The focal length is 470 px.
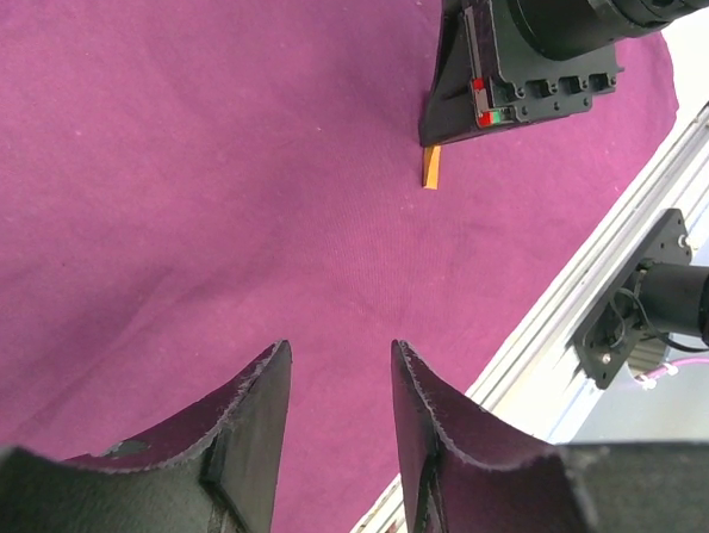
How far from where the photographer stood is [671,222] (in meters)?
0.45

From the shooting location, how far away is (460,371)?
0.32 meters

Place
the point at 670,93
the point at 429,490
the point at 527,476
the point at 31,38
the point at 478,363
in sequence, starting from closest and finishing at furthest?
1. the point at 527,476
2. the point at 429,490
3. the point at 31,38
4. the point at 478,363
5. the point at 670,93

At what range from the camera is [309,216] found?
0.819 ft

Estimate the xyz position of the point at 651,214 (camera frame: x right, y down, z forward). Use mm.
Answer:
(294, -52, 449)

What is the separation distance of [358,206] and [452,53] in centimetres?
9.4

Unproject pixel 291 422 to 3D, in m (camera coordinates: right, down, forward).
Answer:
(-0.035, 0.086, 0.255)

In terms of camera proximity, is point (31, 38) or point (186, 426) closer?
point (186, 426)

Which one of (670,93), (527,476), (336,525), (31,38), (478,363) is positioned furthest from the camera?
(670,93)

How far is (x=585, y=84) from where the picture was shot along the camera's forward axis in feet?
0.66

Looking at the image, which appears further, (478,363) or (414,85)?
(478,363)

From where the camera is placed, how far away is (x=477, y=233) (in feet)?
1.04

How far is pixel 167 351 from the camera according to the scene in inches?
8.56

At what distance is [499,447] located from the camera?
68 mm

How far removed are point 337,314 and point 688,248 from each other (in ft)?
1.38

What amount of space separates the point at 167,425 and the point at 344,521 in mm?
236

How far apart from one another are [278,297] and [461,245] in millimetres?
134

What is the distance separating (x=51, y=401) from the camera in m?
0.20

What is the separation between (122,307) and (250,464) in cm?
14.3

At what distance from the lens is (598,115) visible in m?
0.38

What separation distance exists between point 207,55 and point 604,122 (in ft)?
1.09

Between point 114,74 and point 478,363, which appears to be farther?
point 478,363

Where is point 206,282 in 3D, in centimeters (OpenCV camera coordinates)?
(-7.1, 0.7, 22.4)
